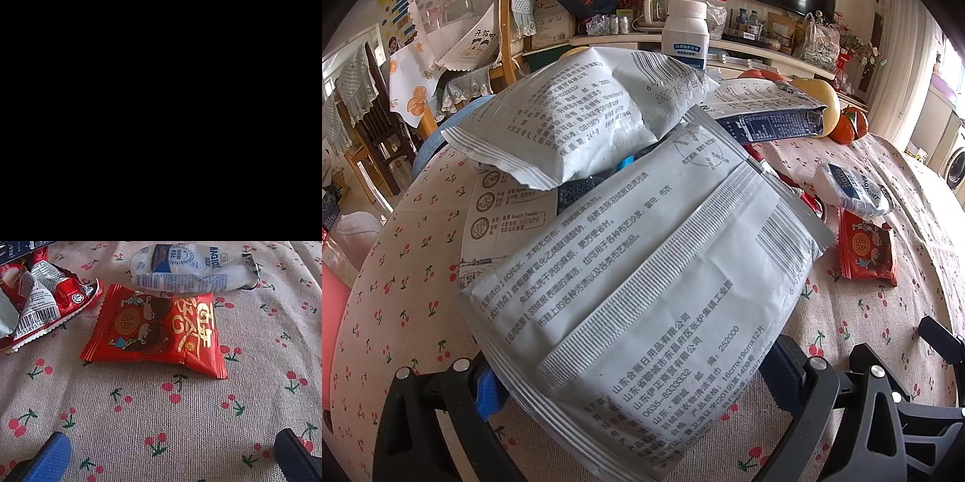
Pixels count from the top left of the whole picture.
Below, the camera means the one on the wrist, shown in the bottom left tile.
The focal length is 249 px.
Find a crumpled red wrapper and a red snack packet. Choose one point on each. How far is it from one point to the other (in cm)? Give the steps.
Crumpled red wrapper: pixel (51, 291), depth ≈ 14.7 cm
Red snack packet: pixel (160, 335), depth ≈ 12.7 cm
Difference across the image ≈ 8.3 cm
Depth difference = 14.7 - 12.7 = 2.0 cm
Total distance = √(difference across the image² + depth difference²) = √(8.3² + 2.0²) = 8.5 cm
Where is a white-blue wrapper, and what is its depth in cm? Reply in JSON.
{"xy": [193, 270], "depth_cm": 16.2}
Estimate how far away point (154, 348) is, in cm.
12.8
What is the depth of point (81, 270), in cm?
20.0
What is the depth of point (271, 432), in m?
0.116
